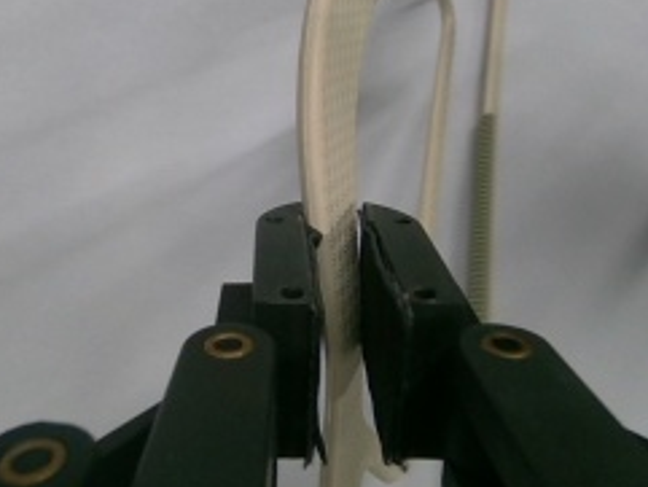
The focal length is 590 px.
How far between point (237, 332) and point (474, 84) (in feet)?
0.67

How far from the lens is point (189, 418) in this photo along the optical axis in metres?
0.06

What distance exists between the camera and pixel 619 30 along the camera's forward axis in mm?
320

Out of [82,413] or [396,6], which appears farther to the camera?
[396,6]

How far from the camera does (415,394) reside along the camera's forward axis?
0.261ft

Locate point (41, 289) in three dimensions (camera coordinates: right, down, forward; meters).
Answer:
(-0.070, 0.011, 0.139)

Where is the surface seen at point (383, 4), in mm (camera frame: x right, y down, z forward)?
(25, -103, 250)

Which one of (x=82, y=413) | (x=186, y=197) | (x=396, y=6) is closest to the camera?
(x=82, y=413)

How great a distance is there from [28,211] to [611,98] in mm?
261

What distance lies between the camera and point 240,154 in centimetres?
18.3

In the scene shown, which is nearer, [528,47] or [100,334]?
[100,334]

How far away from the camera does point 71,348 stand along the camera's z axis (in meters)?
0.14

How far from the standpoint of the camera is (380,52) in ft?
0.77

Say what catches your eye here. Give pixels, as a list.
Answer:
- hanger (337, 100)

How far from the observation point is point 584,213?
23.6 cm

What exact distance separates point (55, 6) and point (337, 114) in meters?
0.13

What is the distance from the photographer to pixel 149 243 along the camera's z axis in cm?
15.6

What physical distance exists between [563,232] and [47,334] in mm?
181
